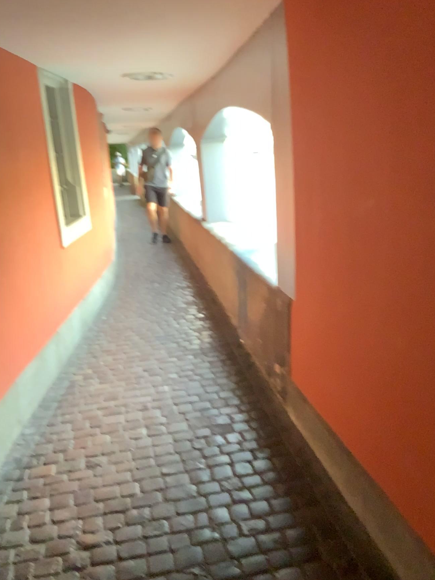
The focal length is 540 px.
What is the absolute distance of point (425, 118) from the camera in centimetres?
136

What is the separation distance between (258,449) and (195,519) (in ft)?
1.78

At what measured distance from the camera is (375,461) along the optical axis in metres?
1.86

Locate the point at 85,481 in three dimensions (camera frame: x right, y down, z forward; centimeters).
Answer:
(-59, 85, 238)

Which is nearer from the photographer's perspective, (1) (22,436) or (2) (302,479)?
(2) (302,479)

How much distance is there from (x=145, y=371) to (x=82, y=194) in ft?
6.30

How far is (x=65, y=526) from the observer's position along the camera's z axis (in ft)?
6.89

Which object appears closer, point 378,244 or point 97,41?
point 378,244

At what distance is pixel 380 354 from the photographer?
1.75 m

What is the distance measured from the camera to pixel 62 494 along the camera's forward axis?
2.30 metres

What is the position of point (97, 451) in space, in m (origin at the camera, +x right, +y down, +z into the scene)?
(-0.58, 0.79, 2.61)

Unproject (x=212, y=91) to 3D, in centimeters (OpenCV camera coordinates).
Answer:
(-4, -173, 472)

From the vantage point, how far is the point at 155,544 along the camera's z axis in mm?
1969

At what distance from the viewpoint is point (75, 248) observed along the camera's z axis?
169 inches

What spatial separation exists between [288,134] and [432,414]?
4.92ft

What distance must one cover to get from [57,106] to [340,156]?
2.72m

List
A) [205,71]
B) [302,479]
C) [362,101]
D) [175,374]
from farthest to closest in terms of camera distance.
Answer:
[205,71]
[175,374]
[302,479]
[362,101]

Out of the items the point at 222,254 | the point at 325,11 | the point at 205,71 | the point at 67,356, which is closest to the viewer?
the point at 325,11

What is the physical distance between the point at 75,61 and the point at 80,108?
1.33 m

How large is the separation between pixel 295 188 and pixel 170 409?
1389 millimetres

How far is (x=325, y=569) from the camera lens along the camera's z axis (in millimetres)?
1785

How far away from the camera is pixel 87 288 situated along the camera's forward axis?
15.6 ft

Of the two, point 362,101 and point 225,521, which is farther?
point 225,521
